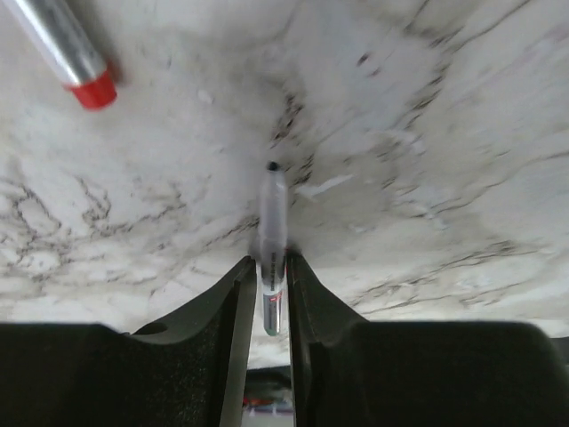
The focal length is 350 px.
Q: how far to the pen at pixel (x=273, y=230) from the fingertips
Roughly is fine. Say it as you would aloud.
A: two centimetres
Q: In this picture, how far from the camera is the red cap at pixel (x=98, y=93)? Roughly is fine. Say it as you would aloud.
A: eight centimetres
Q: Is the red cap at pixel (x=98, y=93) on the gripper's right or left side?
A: left
